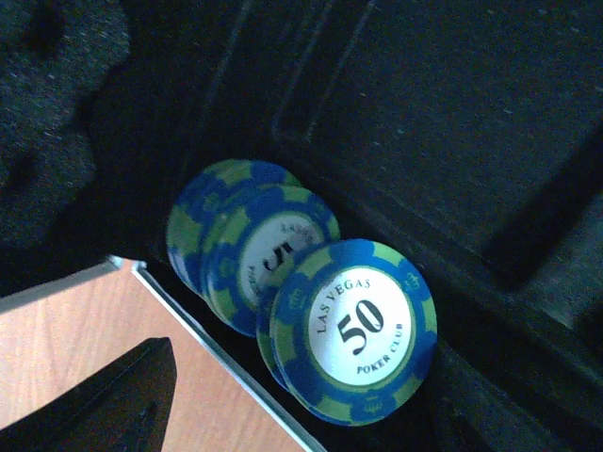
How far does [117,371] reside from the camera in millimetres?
72

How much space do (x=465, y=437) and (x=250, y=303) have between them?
2.14 inches

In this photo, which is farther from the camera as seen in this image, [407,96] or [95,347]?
[95,347]

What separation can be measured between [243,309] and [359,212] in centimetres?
3.8

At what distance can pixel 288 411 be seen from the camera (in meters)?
0.085

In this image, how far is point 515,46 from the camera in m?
0.078

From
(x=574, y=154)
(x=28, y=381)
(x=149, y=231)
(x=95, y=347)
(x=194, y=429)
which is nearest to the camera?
(x=574, y=154)

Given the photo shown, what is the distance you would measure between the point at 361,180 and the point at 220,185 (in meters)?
0.037

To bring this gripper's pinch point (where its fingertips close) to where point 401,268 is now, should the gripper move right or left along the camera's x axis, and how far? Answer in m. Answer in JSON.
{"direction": "right", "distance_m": 0.022}

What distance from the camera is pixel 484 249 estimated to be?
3.35 inches

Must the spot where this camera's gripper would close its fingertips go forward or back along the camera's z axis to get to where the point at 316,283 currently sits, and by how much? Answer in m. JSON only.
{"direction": "back", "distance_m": 0.019}

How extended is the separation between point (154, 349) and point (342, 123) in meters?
0.073

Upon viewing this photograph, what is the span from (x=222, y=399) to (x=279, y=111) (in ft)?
0.371

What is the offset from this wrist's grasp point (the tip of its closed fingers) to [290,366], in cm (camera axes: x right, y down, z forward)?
(-0.2, -0.6, -2.1)

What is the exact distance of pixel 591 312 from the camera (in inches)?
3.02

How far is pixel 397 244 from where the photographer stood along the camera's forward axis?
0.090m

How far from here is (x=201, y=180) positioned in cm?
9.0

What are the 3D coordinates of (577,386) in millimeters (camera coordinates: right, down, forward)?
(58, 33, 76)

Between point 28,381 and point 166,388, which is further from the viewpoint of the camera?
point 28,381

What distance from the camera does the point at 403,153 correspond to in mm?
91

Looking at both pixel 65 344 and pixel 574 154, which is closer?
pixel 574 154

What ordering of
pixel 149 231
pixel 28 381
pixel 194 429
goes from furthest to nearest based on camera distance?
pixel 28 381 → pixel 194 429 → pixel 149 231

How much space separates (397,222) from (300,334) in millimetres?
37

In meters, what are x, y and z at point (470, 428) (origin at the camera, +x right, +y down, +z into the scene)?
(0.036, 0.042, 0.076)

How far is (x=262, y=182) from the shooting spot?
90 mm

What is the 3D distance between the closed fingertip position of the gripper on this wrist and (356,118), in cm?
6.5

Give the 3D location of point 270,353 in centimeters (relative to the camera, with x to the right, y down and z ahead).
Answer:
(-0.6, 2.7, 7.9)
